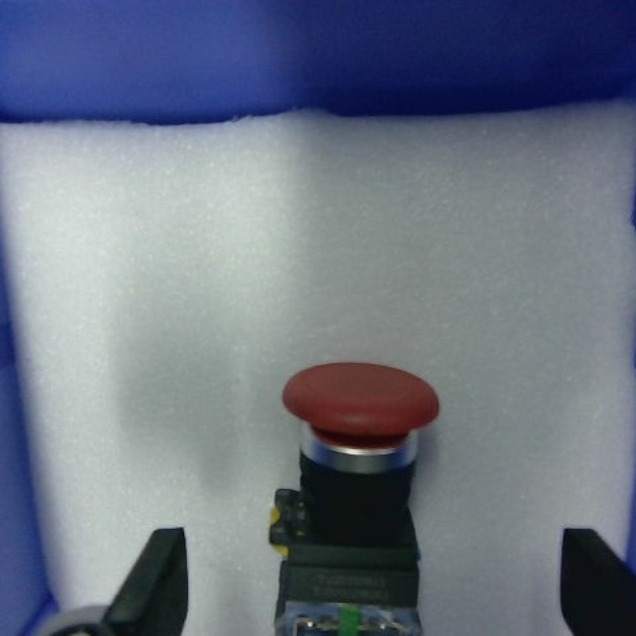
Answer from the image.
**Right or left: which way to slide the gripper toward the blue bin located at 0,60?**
left

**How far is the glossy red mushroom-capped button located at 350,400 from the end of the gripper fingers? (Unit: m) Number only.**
0.043

